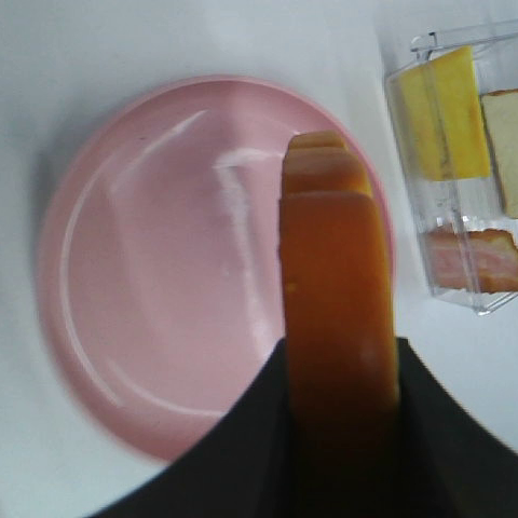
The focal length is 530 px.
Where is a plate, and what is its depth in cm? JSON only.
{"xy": [160, 296], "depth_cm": 28.9}
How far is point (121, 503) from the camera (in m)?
0.062
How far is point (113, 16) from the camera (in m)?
0.285
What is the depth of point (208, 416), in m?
0.302
